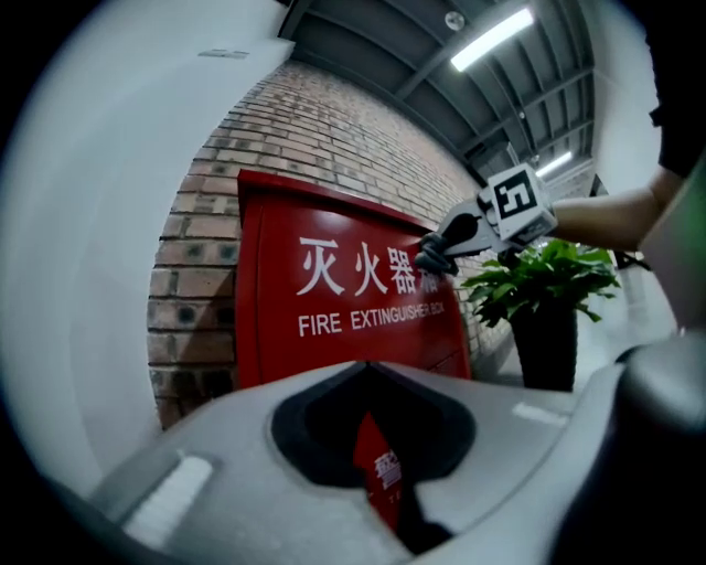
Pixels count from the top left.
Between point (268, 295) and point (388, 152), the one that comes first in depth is point (268, 295).
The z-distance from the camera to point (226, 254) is 0.283m.
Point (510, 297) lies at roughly 0.379m from the camera.
